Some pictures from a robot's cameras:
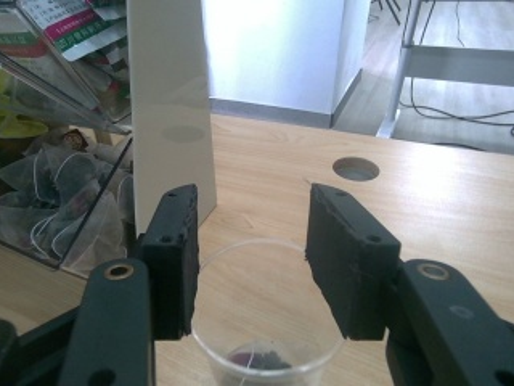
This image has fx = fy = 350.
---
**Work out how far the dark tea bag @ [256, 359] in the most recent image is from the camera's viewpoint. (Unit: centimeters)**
about 21.2 cm

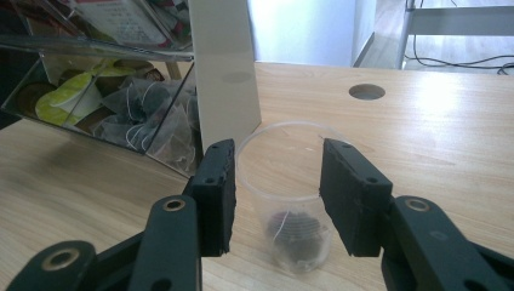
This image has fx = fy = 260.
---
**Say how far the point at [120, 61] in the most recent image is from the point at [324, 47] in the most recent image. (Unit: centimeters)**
about 161.7 cm

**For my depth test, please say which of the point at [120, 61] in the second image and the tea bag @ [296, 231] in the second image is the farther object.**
the point at [120, 61] in the second image

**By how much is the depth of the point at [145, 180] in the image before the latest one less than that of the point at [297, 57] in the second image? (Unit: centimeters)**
159.5 cm

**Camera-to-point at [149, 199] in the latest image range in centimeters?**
about 27.1 cm

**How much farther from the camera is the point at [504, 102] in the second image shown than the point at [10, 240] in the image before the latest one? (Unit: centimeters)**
8.0 cm

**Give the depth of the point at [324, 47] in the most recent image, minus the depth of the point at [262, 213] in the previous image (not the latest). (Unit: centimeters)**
137.6 cm

